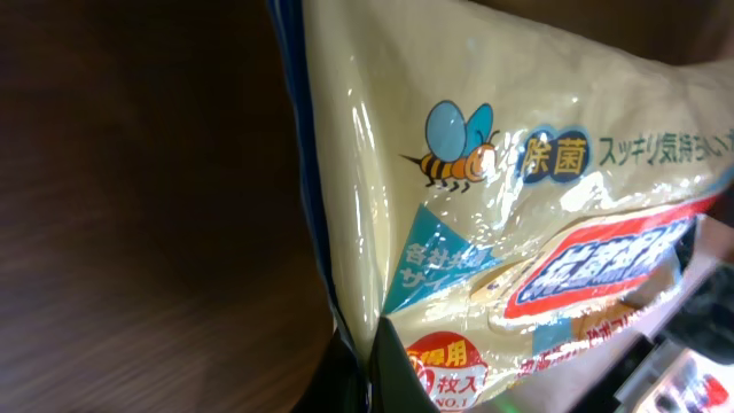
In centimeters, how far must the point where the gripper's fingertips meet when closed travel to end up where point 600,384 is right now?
45.0

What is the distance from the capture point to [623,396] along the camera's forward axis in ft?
1.37

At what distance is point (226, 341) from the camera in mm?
86

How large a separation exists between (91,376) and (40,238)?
3.1 cm

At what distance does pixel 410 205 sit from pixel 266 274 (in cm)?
3.9

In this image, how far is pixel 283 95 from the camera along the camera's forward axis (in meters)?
0.07

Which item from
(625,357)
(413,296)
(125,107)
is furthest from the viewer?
(625,357)

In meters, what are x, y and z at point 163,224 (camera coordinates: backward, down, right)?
(-0.066, 0.003, -0.037)

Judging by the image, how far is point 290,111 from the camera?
2.85 inches

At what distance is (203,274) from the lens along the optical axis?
7.5cm

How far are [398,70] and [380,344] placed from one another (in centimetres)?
6.0

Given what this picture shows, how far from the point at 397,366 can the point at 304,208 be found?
0.04 meters

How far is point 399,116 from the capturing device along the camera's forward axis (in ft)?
0.29

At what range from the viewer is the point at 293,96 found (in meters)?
0.07

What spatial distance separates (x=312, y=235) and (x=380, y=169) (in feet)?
0.07

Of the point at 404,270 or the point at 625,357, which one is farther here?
the point at 625,357

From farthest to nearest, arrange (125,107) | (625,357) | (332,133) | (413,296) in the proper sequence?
(625,357) > (413,296) > (332,133) > (125,107)

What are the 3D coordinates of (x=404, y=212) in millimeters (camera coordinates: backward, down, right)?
(-96, 1, 9)

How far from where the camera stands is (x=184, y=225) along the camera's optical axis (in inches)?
2.71

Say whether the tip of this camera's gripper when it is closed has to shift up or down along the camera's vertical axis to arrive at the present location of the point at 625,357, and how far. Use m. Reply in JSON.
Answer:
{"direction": "down", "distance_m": 0.146}

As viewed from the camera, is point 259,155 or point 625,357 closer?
point 259,155

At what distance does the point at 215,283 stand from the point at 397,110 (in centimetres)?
5.6

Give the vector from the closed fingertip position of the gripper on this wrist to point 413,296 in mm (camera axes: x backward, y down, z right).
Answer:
(-8, -9, 13)

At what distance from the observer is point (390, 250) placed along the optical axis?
96 mm

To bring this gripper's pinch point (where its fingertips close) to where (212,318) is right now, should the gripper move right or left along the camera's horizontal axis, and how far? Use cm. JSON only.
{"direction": "left", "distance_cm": 3.3}

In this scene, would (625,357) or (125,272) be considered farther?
(625,357)

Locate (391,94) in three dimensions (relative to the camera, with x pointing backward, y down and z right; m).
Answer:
(-0.086, -0.026, 0.005)
